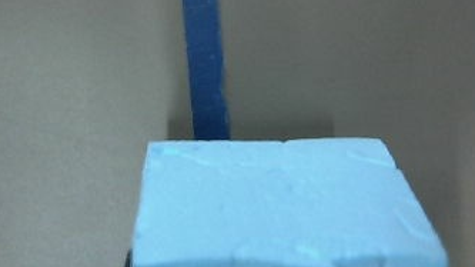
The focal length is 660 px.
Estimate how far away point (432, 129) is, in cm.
18.4
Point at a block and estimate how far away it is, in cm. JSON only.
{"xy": [288, 260], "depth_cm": 12.2}
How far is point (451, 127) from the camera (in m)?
0.18
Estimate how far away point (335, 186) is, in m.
0.14
